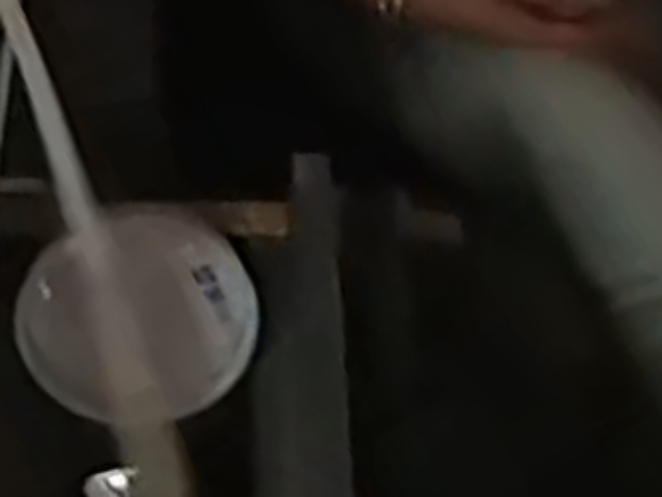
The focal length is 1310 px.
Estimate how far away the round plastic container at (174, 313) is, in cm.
46.5
